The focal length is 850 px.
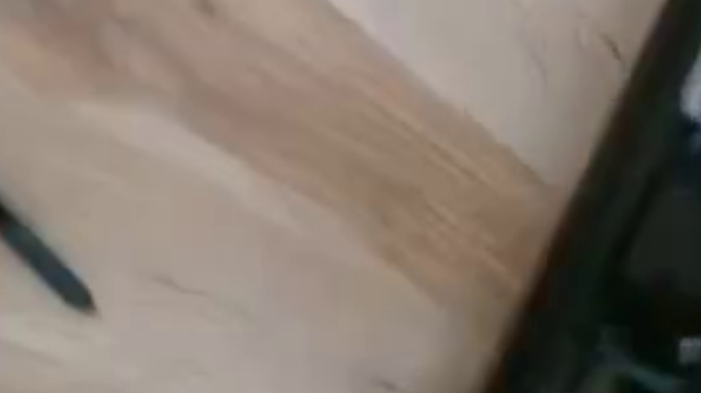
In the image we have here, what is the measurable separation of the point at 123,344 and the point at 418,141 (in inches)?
3.29

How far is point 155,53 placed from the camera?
0.16 metres

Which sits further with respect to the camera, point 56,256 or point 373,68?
point 373,68

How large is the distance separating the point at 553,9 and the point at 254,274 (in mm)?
106

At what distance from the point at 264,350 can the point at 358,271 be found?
0.097 ft

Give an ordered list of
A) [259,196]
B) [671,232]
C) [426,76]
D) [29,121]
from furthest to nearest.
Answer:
[671,232] → [426,76] → [259,196] → [29,121]

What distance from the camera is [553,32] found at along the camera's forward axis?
224 mm

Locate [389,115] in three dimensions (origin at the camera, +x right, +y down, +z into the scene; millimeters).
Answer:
(9, -18, 199)

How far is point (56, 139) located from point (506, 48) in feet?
0.38

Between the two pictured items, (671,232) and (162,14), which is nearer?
(162,14)

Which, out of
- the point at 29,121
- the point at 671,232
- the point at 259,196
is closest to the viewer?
the point at 29,121

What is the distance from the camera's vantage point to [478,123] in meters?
0.21

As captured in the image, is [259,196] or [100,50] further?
[259,196]

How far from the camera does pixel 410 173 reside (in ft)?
0.67

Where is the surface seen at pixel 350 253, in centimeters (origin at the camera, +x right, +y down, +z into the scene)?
(0.0, 1.4, 19.8)

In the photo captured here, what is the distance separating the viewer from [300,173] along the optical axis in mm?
187

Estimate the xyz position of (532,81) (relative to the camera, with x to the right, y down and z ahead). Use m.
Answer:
(0.047, -0.029, 0.223)

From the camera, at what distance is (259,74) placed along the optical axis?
0.18 meters

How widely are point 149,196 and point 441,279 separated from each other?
0.271ft

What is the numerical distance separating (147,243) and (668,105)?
0.487 feet

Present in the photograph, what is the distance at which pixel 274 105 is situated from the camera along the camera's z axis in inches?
7.11

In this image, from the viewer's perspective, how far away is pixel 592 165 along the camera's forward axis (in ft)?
0.79

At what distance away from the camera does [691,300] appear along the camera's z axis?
0.723 feet
